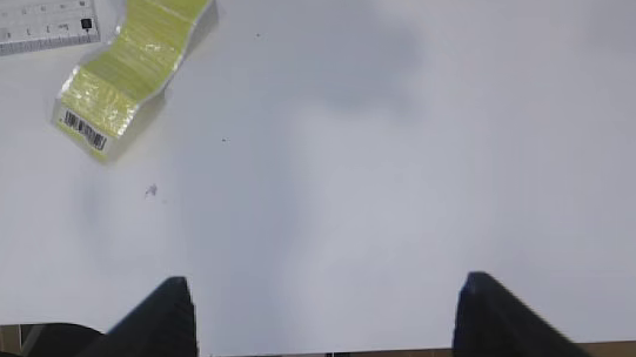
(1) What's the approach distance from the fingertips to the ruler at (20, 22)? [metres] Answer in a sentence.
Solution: For the fingertips to be even with the ruler at (20, 22), the arm must advance 0.220 metres.
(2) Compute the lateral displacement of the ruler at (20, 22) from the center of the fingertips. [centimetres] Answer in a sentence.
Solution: To line the gripper up with the ruler at (20, 22), it needs to move 15.6 centimetres to the left.
